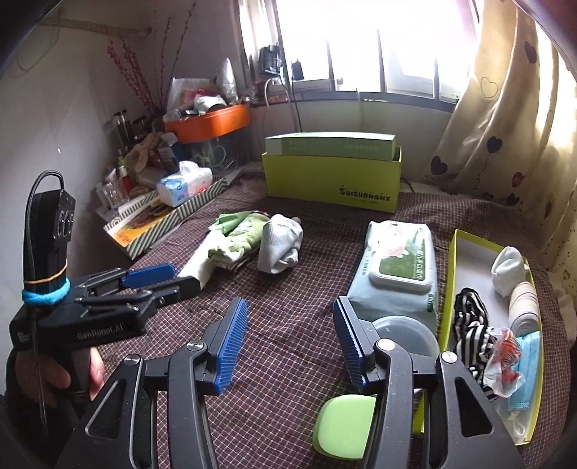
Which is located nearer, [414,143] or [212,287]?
[212,287]

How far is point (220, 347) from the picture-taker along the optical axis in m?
0.078

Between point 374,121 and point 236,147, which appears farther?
point 236,147

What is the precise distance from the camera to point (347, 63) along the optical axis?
1.401 feet

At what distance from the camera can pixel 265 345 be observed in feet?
0.725

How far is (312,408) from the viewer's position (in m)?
0.161

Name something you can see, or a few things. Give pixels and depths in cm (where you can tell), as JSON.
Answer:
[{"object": "yellow-green box", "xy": [332, 180], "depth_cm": 39.0}, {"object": "blue mask", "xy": [530, 364]}, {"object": "green case", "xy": [346, 426], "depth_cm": 10.5}, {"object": "yellow-green tray", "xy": [450, 274], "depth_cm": 22.2}, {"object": "striped cloth", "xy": [468, 325], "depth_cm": 16.1}, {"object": "white sock", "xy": [508, 267]}]

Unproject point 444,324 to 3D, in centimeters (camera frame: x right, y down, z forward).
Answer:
(16.1, 8.1, 17.5)

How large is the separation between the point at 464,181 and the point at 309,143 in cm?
39.1

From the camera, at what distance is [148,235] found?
408 mm

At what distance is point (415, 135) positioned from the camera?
437 millimetres

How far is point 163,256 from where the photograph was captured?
36.3 cm

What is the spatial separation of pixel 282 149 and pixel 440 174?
1.268ft

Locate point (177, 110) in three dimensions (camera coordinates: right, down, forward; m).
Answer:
(-0.356, -0.435, 0.554)

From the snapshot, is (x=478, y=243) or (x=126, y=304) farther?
(x=478, y=243)

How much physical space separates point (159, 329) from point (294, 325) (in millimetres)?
180

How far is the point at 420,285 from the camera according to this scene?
0.573ft

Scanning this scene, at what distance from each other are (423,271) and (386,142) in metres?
0.225
